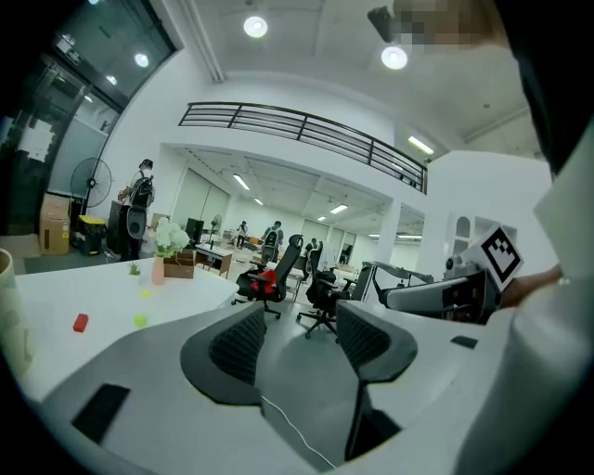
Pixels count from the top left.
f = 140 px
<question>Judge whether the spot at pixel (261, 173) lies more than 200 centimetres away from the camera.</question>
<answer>yes</answer>
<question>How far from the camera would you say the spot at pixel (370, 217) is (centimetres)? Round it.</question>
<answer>434 centimetres</answer>
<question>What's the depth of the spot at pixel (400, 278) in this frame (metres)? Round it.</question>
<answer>1.60 metres</answer>
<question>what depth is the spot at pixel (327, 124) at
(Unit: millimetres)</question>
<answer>2481 millimetres</answer>
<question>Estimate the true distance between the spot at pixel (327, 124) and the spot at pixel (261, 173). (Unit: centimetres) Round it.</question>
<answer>220 centimetres</answer>
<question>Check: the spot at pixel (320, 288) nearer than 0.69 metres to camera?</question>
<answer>no</answer>
